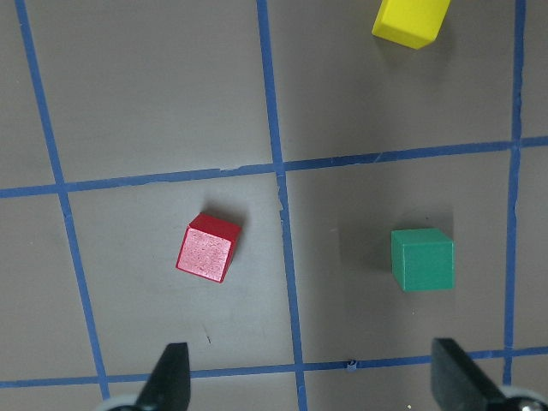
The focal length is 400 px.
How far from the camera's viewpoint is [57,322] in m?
0.464

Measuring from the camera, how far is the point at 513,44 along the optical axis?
38.0 centimetres

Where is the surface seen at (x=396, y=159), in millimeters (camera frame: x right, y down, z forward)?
(124, -49, 408)

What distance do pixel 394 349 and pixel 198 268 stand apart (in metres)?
0.245

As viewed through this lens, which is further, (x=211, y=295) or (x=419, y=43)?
(x=211, y=295)

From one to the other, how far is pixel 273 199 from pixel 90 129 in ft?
0.670

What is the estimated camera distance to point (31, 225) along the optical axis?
43.9cm

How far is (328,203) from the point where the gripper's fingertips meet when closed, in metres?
0.271

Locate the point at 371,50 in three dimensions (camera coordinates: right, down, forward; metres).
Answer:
(0.092, -0.152, 0.386)

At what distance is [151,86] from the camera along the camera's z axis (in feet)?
1.317

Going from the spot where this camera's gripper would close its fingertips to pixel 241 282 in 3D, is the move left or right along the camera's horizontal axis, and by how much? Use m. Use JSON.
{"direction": "left", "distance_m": 0.052}

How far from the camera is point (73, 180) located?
426 millimetres

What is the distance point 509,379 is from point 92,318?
0.488m

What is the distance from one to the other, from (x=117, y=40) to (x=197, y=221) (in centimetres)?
19.6

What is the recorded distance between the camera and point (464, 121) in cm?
39.7

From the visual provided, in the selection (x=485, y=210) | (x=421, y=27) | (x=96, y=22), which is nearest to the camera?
(x=421, y=27)

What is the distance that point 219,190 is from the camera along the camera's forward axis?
16.66 inches

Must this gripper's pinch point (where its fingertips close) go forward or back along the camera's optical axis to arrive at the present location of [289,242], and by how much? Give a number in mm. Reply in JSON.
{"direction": "forward", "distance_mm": 272}

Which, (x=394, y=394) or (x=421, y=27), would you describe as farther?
(x=394, y=394)

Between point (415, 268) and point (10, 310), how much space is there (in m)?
0.457

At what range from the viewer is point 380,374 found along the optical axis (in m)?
0.463

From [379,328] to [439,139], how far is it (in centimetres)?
21.7

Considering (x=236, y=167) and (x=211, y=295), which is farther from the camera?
(x=211, y=295)

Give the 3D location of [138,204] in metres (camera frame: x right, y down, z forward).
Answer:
(-0.149, -0.003, 0.430)

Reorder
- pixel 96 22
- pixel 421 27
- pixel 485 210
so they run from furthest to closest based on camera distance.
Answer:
pixel 485 210
pixel 96 22
pixel 421 27

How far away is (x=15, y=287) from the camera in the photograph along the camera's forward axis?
45.7 centimetres

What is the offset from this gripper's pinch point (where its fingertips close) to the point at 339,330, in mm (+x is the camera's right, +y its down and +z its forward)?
(60, 83, 292)
